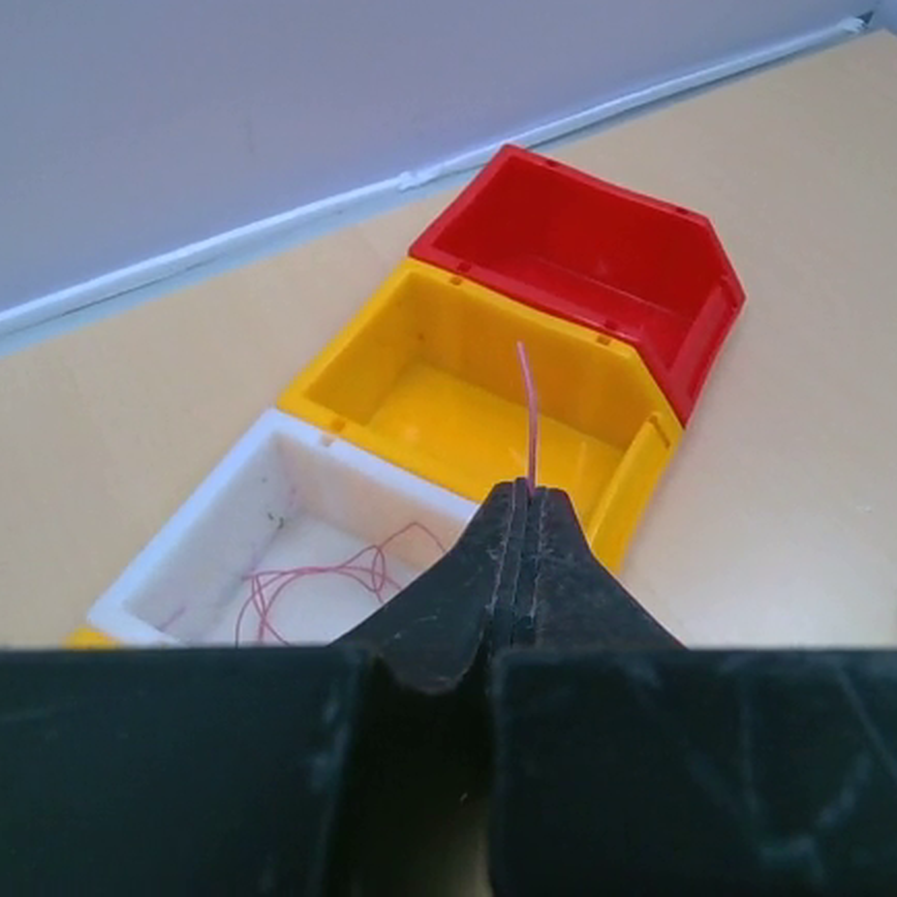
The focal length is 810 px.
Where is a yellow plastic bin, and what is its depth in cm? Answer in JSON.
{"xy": [418, 381], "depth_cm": 49.2}
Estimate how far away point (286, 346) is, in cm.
50.3
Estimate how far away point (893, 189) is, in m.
0.660
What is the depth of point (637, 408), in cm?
44.5
